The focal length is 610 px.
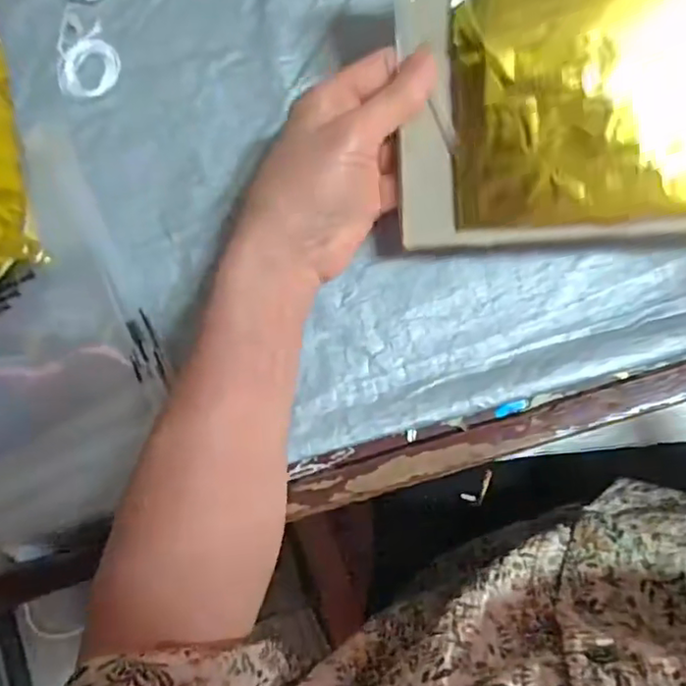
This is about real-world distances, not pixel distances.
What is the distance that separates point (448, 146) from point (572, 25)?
77 mm

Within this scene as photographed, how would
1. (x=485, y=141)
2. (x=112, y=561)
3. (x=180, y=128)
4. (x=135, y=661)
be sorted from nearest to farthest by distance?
(x=135, y=661)
(x=112, y=561)
(x=485, y=141)
(x=180, y=128)

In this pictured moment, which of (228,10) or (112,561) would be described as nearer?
(112,561)

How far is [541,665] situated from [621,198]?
0.23 metres

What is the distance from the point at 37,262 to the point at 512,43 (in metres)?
0.31

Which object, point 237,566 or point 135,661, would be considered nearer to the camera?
point 135,661

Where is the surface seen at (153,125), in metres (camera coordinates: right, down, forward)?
(-0.126, -0.143, 0.426)

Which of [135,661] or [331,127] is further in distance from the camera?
[331,127]

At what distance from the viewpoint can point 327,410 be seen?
375 mm

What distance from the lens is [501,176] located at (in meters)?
0.34

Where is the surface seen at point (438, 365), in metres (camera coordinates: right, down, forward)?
(0.058, 0.015, 0.376)

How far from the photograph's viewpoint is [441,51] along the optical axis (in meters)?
0.33

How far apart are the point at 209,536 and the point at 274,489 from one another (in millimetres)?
42

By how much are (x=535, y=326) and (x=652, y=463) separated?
0.26 meters

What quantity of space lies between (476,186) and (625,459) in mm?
354

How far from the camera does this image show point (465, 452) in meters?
0.36

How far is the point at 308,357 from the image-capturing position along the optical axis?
1.263 feet

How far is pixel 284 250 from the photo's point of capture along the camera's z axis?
1.004 ft

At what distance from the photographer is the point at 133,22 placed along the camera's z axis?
440 millimetres

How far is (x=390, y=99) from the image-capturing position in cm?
32.2

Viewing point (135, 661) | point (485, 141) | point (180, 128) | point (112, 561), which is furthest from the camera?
point (180, 128)

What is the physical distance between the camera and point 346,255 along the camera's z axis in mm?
343

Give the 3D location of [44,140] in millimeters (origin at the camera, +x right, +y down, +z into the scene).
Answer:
(-200, -134, 426)
